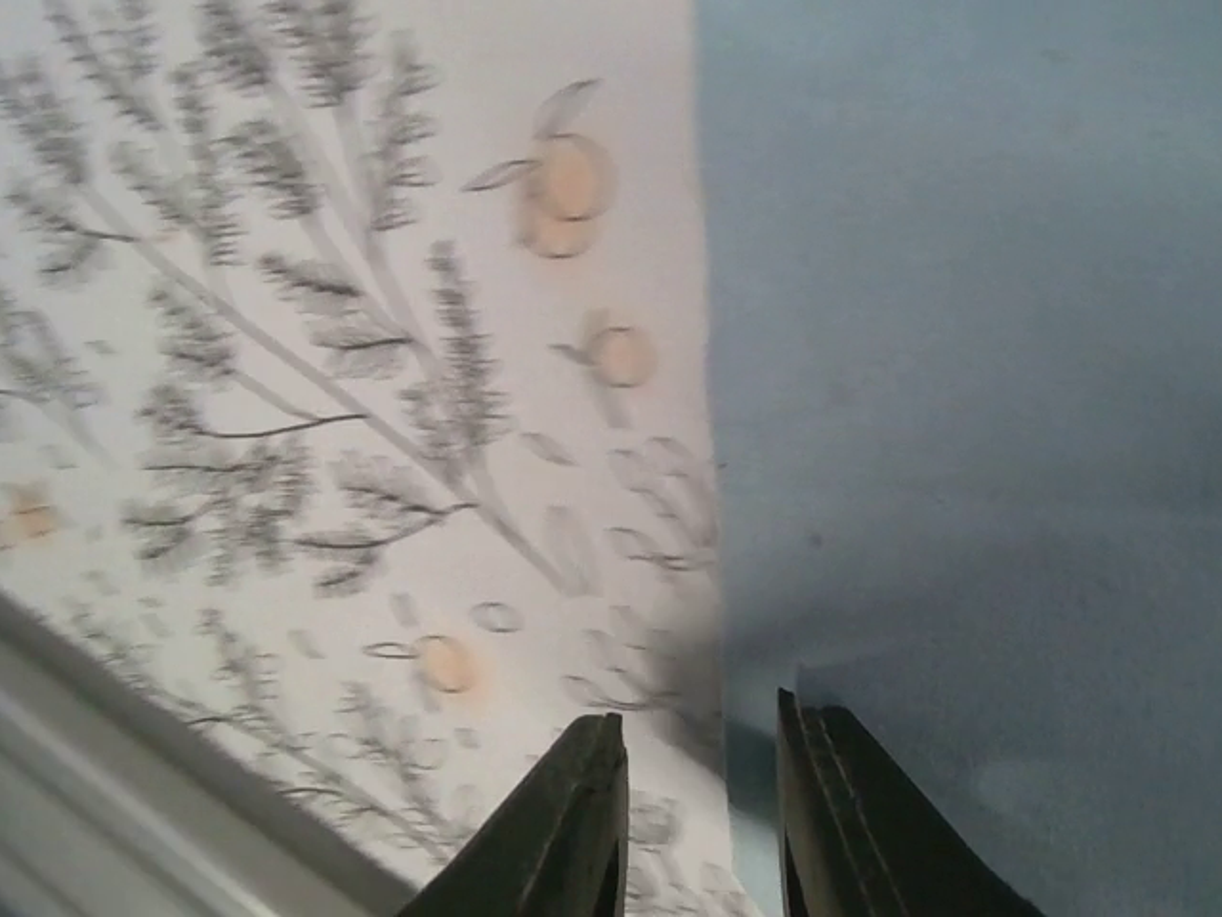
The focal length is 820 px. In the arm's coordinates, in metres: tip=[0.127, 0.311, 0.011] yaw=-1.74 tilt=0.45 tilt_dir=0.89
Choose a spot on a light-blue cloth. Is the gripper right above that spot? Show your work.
Light-blue cloth: at (1112, 224)
Where the gripper would land: (737, 732)
Error right in the picture ≈ 0.036 m
Error up in the picture ≈ 0.059 m
Picture right, in the arm's axes = (cos(yaw), sin(yaw)) = (cos(-1.74), sin(-1.74)) = (-0.168, -0.986)
Picture up, in the arm's axes = (-sin(yaw), cos(yaw)) = (0.986, -0.168)
Move = error right · picture right + error up · picture up = 0.036 · (-0.168, -0.986) + 0.059 · (0.986, -0.168) = (0.052, -0.045) m
Target = tip + move = (0.127, 0.311) + (0.052, -0.045) = (0.179, 0.266) m
Distance to move = √(0.052² + (-0.045)²) = 0.069 m
Lined up (within 0.02 m)? 0.069 ≥ 0.02, so no
